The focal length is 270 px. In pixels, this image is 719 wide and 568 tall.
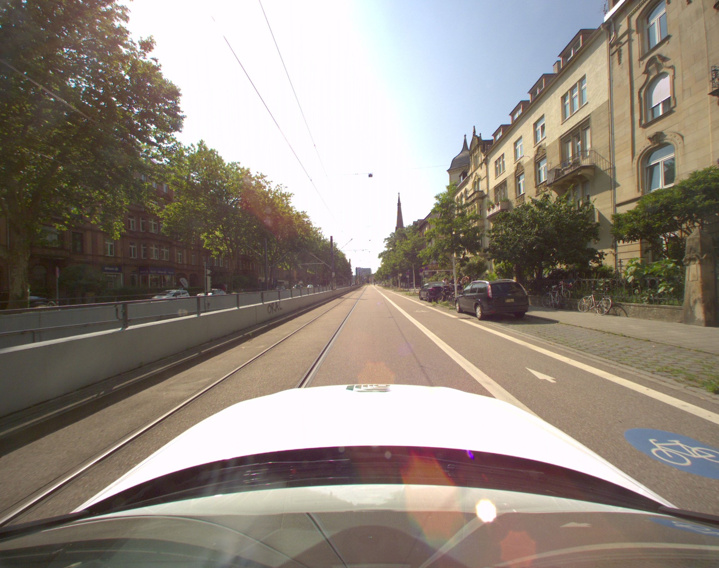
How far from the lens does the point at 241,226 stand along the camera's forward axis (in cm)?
3292

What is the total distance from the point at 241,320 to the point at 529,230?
13878 millimetres

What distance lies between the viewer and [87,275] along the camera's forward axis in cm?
2607

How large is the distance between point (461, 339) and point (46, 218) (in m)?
27.2

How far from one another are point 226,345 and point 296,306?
27.9 feet

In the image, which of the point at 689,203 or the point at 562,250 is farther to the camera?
the point at 562,250

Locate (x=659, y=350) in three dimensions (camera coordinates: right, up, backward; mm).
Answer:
(5942, -1348, -5413)

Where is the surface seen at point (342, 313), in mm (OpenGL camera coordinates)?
(-1133, -1593, -13988)

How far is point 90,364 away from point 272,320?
6.91 meters

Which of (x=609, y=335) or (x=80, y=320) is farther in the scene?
(x=80, y=320)

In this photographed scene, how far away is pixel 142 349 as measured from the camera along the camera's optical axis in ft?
15.8

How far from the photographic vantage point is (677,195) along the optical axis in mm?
10271

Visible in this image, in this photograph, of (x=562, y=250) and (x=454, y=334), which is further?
(x=562, y=250)

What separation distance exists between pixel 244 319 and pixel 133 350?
414 cm

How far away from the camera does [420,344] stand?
21.8 feet

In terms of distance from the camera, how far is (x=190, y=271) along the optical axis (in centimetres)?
4832

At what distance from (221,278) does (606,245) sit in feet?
204

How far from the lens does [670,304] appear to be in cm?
811

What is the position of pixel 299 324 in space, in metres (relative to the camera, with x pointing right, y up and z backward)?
(-2.54, -1.63, -10.45)

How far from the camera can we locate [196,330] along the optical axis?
632cm

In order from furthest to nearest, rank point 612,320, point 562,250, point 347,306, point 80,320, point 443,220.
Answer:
point 347,306 > point 443,220 > point 562,250 > point 80,320 > point 612,320

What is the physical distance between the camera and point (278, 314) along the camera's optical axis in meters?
12.1

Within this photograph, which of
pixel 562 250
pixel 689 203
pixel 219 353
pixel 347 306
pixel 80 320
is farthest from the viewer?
pixel 347 306
